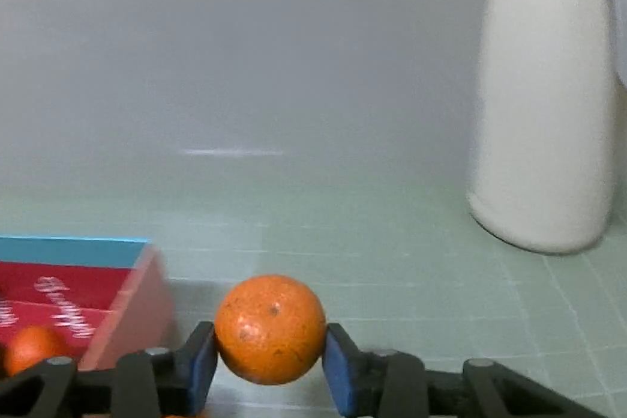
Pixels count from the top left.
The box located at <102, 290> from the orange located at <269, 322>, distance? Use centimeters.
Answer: around 18.2 cm
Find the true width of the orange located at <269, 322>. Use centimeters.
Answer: around 3.3 cm
